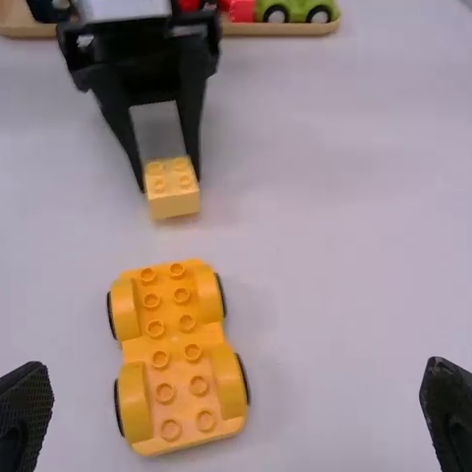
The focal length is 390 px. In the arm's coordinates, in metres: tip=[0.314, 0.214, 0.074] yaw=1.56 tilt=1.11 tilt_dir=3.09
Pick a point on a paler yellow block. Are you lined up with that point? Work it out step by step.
Paler yellow block: at (170, 182)
Going straight down, the gripper lands at: (218, 454)
Gap right in the picture ≈ -0.036 m
Gap up in the picture ≈ 0.149 m
Picture right, in the arm's axes = (cos(yaw), sin(yaw)) = (cos(1.56), sin(1.56)) = (0.011, 1.000)
Picture up, in the arm's axes = (-sin(yaw), cos(yaw)) = (-1.000, 0.011)
Move = gap right · picture right + gap up · picture up = -0.036 · (0.011, 1.000) + 0.149 · (-1.000, 0.011) = (-0.149, -0.034) m
Target = tip + move = (0.314, 0.214) + (-0.149, -0.034) = (0.165, 0.180) m
Distance to move = √((-0.149)² + (-0.034)²) = 0.153 m
Lined up (within 0.02 m)? 0.153 ≥ 0.02, so no
